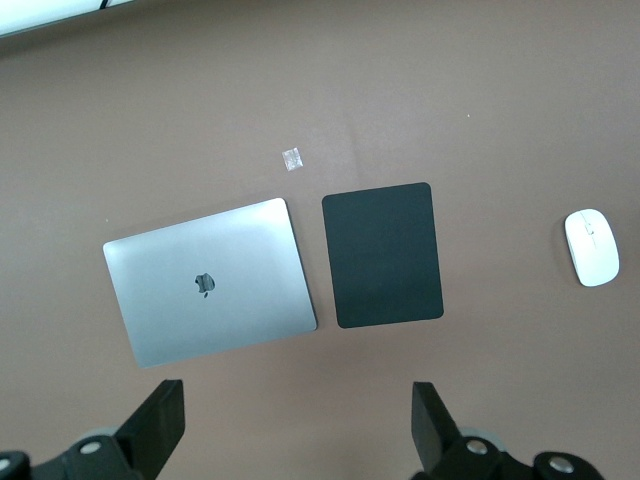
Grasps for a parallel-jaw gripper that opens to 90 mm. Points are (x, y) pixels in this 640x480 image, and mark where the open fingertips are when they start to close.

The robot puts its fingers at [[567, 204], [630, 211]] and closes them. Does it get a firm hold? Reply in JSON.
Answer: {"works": false, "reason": "slips"}

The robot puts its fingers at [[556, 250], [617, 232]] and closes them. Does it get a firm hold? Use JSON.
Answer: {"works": true}

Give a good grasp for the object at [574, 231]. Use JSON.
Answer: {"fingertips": [[560, 253], [615, 238]]}

